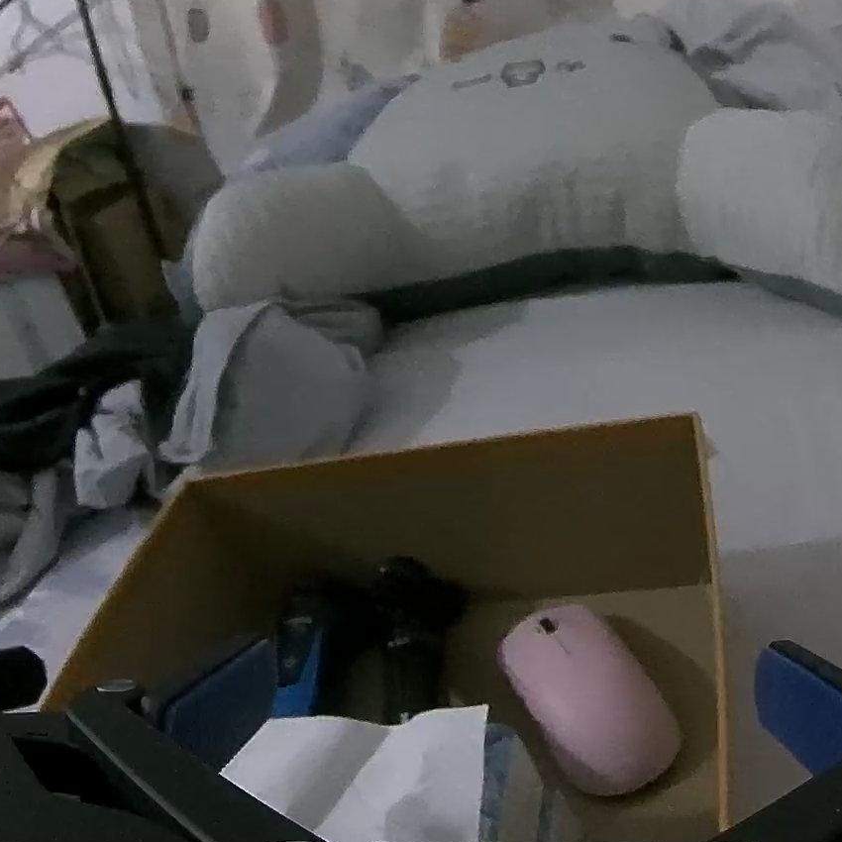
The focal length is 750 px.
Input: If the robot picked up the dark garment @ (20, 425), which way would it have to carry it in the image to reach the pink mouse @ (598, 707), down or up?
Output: down
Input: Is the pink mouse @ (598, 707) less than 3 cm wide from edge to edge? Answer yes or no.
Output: no
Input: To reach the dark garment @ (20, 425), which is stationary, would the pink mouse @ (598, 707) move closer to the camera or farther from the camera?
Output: farther
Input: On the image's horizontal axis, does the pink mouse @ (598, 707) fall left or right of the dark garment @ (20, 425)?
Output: right
